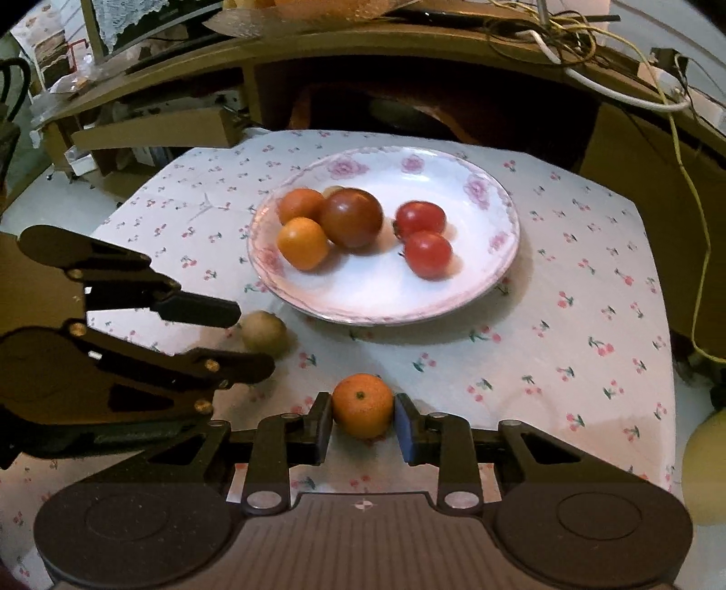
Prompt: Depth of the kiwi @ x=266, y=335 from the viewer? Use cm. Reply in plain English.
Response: Along the camera's viewing axis, the kiwi @ x=266, y=335 is 18.7 centimetres out.

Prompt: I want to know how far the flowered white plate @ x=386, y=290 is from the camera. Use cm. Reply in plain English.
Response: The depth of the flowered white plate @ x=386, y=290 is 21.4 centimetres.

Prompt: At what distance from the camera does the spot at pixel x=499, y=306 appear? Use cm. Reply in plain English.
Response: The spot at pixel x=499, y=306 sits 20.5 centimetres from the camera.

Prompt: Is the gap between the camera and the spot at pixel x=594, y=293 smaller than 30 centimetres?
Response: Yes

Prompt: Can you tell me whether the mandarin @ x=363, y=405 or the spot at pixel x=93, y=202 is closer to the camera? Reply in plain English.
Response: Between the mandarin @ x=363, y=405 and the spot at pixel x=93, y=202, the one that comes first in depth is the mandarin @ x=363, y=405.

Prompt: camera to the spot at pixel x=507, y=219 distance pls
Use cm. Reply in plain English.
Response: From where the picture was taken, the spot at pixel x=507, y=219 is about 20.4 centimetres away.

